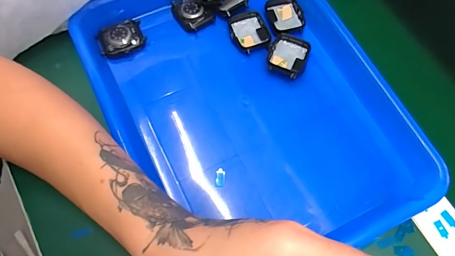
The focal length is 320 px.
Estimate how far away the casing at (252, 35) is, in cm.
33.7
